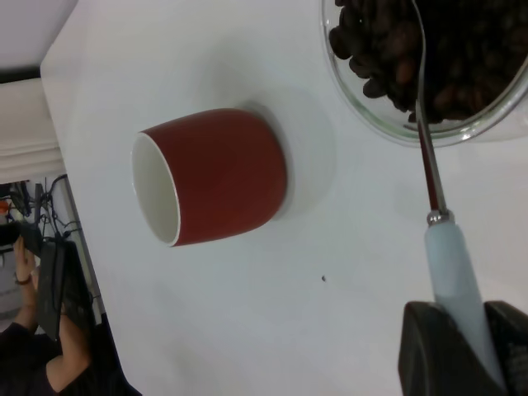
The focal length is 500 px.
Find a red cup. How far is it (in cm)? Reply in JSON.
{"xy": [209, 168], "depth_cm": 31.5}
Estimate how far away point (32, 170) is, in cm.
94.2
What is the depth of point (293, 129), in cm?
33.8
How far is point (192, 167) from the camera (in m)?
0.310
